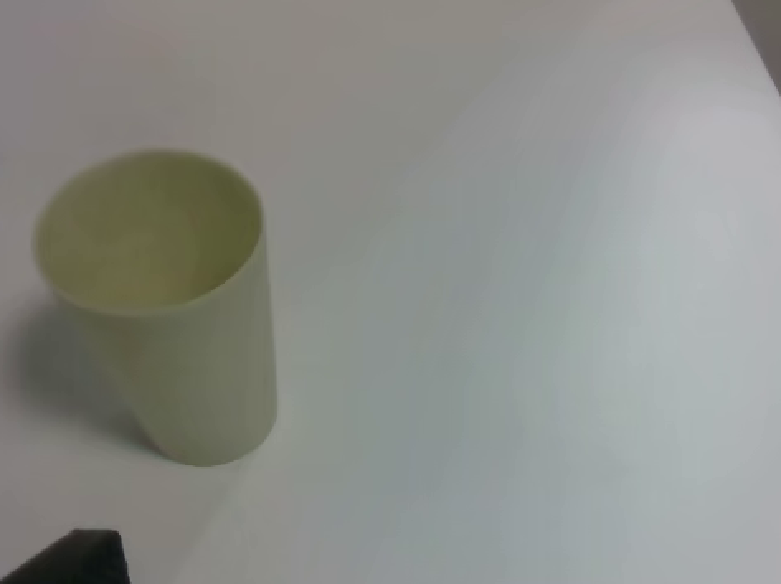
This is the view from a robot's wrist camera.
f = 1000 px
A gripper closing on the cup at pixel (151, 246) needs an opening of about 6 cm.
